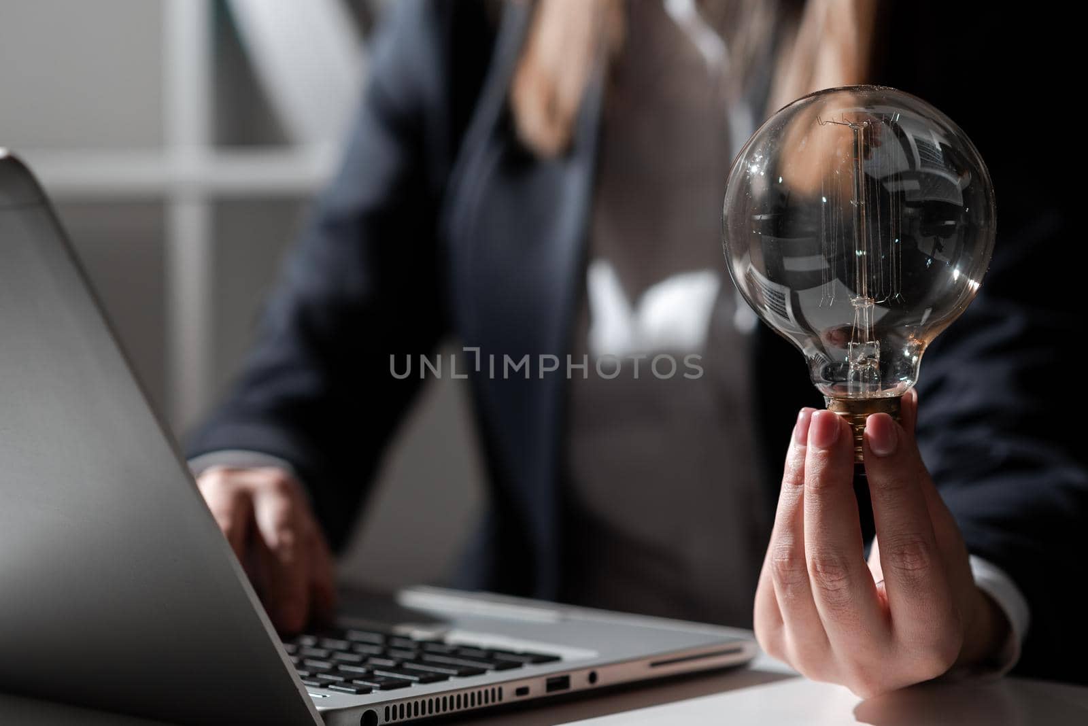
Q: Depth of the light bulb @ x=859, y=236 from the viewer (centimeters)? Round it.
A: It's 63 centimeters away.
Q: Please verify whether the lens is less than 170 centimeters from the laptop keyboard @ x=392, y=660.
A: yes
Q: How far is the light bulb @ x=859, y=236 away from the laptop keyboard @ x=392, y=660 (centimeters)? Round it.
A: I'd say 25 centimeters.
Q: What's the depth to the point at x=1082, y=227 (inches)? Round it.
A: About 38 inches from the camera.
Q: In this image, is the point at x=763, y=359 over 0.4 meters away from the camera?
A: yes
